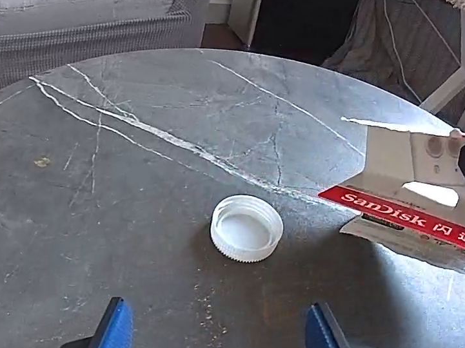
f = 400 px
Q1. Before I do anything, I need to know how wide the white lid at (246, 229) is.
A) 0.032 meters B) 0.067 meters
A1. A

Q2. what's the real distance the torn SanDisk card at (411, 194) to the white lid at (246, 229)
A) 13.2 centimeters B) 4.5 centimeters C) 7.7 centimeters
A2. C

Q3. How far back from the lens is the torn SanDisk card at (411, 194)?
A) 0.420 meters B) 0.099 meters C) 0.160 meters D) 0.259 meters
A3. C

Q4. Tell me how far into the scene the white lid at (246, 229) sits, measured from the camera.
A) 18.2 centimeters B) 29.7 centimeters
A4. A

